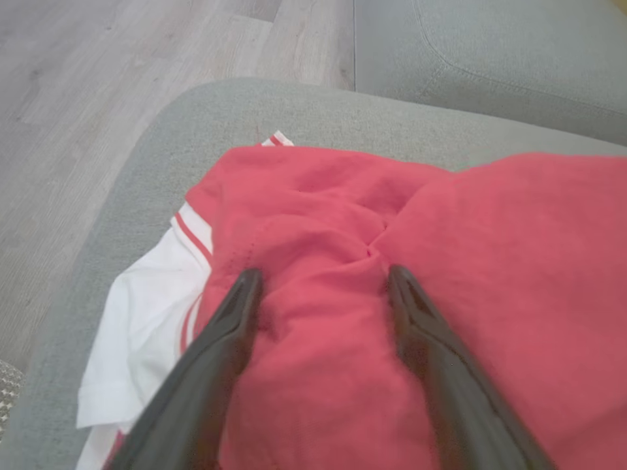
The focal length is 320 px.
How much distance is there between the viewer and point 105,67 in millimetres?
812

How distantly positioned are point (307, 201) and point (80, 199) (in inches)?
25.13

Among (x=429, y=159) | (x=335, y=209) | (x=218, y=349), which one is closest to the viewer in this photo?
(x=218, y=349)

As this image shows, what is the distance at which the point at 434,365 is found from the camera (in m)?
0.072

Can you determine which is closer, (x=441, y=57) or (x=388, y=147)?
(x=388, y=147)

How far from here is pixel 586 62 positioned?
44.2 centimetres

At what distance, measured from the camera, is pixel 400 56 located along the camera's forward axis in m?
0.490

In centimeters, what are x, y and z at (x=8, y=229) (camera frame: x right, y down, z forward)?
(-53.4, -1.0, 55.5)

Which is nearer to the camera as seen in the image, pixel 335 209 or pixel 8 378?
pixel 335 209

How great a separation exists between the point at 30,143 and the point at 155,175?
0.654 metres

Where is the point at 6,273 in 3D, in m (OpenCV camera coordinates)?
(-0.503, 0.063, 0.514)

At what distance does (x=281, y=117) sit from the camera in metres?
0.265

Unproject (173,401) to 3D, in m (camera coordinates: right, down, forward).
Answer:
(-0.028, 0.033, 0.062)

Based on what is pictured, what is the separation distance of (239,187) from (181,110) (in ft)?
0.523

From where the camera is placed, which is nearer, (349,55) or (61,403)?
(61,403)

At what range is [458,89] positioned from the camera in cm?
42.3

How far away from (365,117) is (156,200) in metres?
0.175

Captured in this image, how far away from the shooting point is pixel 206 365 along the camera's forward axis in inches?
2.73

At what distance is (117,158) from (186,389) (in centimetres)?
73.5

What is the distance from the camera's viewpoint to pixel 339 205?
0.143 meters

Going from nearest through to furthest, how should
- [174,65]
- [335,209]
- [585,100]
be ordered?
[335,209]
[585,100]
[174,65]

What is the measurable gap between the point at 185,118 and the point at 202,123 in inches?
0.71

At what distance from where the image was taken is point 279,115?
0.875ft
